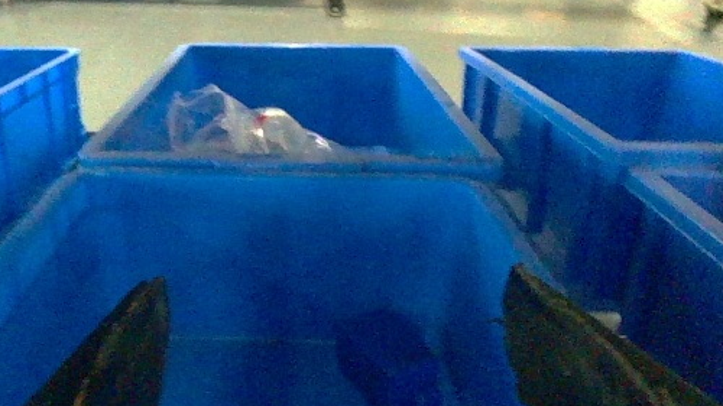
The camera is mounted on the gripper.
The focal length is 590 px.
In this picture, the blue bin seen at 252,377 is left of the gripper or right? My answer: left.
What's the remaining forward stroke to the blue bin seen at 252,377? Something like 23.8 cm.
